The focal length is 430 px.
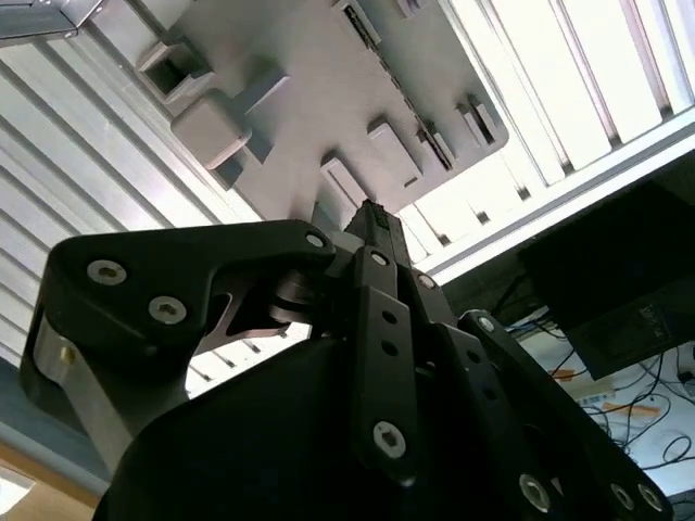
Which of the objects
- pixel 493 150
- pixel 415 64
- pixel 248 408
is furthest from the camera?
pixel 493 150

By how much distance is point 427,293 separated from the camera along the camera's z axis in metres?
0.12

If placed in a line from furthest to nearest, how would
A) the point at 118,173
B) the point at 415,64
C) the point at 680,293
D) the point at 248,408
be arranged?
the point at 680,293, the point at 118,173, the point at 415,64, the point at 248,408

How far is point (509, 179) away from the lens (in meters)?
0.37

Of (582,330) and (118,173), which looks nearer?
(118,173)

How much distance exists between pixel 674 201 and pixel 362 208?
1239mm

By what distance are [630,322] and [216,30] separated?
108.5 centimetres

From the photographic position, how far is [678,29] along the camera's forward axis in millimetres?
301

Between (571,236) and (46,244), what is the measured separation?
125.9 cm

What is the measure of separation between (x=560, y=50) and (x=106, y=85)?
0.34 metres

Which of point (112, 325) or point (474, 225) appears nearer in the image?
point (112, 325)

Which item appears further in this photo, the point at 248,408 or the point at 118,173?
the point at 118,173

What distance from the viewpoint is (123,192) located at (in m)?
0.38

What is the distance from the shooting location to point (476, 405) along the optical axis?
81mm

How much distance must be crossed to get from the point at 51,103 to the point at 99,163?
0.06 meters

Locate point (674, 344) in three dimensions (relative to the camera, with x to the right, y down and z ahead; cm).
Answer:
(79.5, 21.2, 102.9)

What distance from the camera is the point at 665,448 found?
1.59 m

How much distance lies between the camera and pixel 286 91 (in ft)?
1.07

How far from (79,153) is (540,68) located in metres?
0.38

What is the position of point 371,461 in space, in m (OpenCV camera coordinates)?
(0.004, 0.030, 0.062)

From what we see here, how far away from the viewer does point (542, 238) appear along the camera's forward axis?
1318 millimetres

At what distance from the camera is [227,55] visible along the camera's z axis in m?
0.32

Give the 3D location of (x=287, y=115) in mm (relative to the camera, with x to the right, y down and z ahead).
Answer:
(-46, -110, 335)
